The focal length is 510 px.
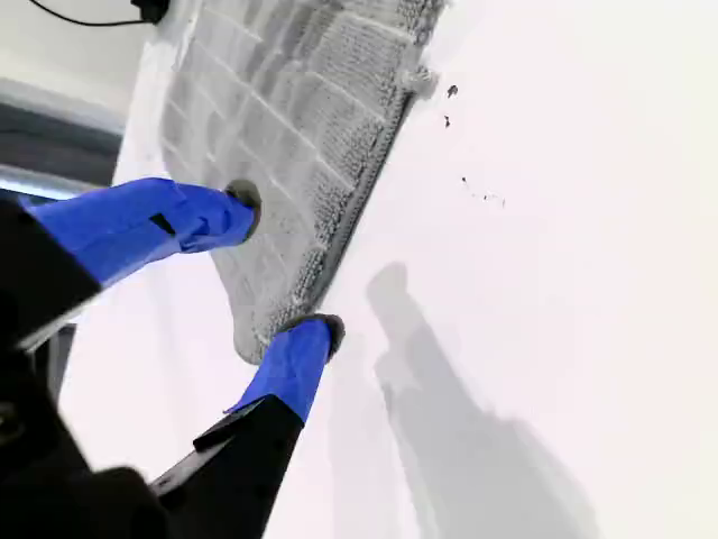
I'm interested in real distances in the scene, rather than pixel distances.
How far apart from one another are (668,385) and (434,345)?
0.057 meters

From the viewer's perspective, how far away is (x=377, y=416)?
0.493ft

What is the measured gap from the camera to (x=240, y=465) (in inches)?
3.36

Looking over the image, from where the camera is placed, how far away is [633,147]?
0.339ft

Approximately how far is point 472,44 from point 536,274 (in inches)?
2.74

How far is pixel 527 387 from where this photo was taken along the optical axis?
0.114m

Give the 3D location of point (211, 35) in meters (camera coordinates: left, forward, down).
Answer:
(0.101, 0.339, -0.155)

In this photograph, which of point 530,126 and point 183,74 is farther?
point 183,74

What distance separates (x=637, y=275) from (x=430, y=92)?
0.273 ft

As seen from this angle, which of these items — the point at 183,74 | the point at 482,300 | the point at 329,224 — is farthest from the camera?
the point at 183,74

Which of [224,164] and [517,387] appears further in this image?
[224,164]

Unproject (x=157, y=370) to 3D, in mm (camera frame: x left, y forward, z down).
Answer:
(128, 318, 63)

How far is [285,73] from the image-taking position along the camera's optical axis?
228 mm

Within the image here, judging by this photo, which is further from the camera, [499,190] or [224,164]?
[224,164]

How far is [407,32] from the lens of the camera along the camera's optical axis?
0.159 metres

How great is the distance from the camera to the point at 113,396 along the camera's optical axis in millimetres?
395

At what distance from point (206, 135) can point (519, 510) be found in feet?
0.911

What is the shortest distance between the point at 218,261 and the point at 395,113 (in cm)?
14.4

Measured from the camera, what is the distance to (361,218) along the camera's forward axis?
17.1cm

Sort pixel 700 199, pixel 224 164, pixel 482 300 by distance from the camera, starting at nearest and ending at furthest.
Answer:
pixel 700 199 → pixel 482 300 → pixel 224 164

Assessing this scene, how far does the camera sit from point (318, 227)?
182 millimetres

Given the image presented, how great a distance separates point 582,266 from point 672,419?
0.109 ft

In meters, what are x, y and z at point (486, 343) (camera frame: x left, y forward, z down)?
(-0.030, 0.124, 0.018)
